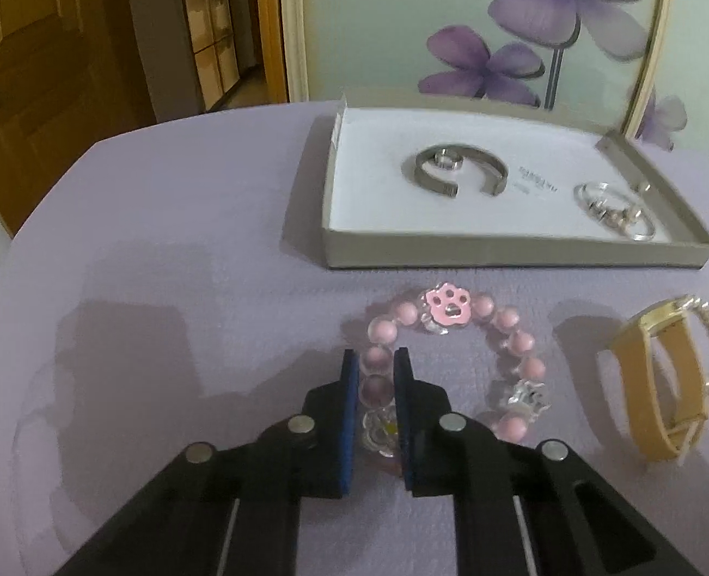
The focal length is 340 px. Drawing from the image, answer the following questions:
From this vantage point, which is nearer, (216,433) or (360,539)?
(360,539)

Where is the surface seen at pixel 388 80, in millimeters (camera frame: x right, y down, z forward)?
(63, -418, 580)

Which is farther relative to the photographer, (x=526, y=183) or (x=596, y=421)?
(x=526, y=183)

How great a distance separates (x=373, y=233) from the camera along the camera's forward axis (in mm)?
147

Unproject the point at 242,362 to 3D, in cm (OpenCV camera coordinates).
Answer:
(-4.9, 3.3, 13.8)

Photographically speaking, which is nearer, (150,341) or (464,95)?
(150,341)

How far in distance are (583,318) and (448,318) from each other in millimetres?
78

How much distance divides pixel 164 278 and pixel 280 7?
1.895ft

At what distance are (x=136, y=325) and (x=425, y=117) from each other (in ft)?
0.913

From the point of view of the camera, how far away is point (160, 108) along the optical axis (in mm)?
1520

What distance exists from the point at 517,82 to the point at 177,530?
79.2cm

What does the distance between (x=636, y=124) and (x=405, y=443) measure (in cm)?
95.6

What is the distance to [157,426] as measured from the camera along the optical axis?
119 millimetres

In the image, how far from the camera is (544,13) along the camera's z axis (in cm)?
40.9

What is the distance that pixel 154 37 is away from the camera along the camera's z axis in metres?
1.232

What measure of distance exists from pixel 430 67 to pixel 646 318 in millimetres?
637

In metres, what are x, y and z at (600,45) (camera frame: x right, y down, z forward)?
(0.526, -0.529, 0.428)

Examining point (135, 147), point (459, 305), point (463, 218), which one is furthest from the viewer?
point (135, 147)

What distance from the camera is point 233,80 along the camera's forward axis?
101.44 inches

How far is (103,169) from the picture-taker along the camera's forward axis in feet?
0.890

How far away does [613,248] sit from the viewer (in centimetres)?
14.7

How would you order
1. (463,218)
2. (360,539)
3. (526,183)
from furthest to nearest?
(526,183)
(463,218)
(360,539)

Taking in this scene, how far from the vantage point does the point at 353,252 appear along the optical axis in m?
0.157
